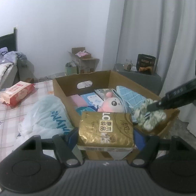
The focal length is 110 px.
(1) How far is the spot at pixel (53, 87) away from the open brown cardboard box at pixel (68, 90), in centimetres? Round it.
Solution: 8 cm
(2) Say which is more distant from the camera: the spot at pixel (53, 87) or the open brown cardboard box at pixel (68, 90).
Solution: I'd go with the open brown cardboard box at pixel (68, 90).
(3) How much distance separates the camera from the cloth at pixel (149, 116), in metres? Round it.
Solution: It's 0.25 m away.
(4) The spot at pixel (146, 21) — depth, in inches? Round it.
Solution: 46 in from the camera.
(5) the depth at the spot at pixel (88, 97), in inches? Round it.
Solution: The camera is 19 in from the spot at pixel (88, 97).
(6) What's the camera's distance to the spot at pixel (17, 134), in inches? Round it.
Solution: Around 12 in.
